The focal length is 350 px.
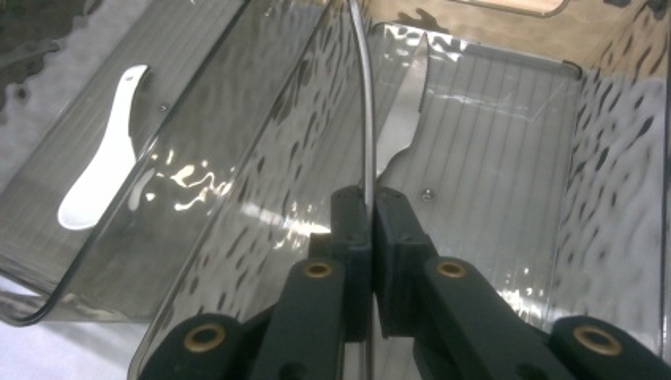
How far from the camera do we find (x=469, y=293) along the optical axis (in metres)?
0.06

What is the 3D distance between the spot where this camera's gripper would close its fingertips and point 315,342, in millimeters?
65

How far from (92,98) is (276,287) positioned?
0.20 meters

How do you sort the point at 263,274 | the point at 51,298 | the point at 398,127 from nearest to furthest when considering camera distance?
the point at 51,298 < the point at 263,274 < the point at 398,127

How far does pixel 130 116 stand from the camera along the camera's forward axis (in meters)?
0.23

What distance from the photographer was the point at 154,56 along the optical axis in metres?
0.27

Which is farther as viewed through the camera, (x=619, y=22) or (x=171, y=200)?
(x=619, y=22)

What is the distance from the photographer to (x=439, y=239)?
0.20 meters

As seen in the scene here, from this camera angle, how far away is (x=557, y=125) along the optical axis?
0.22 meters

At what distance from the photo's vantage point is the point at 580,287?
0.16 meters

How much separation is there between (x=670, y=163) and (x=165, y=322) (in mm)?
196

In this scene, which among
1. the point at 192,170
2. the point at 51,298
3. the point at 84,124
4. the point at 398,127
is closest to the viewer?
the point at 51,298

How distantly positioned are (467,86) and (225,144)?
166mm

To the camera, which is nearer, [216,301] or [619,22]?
[216,301]

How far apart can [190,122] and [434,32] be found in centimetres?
19.1

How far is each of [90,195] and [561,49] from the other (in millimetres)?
315

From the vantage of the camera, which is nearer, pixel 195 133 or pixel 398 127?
pixel 195 133

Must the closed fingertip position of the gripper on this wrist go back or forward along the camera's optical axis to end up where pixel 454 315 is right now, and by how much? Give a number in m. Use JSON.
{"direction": "back", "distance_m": 0.056}

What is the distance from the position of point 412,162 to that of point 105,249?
16.8 centimetres

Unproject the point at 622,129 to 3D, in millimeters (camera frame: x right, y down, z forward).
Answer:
(139, -30, 165)

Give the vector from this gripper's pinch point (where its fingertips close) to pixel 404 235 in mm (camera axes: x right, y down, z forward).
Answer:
(6, 3, -37)

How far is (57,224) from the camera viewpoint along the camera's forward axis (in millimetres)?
219

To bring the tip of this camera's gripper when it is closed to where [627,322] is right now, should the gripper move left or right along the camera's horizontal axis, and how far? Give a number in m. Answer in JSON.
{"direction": "right", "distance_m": 0.097}

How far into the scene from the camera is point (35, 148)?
242 millimetres

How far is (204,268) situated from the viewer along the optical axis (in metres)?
0.14

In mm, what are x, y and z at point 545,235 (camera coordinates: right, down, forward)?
(119, 26, 194)

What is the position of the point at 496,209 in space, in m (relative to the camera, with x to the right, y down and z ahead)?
(0.095, 0.012, 0.202)
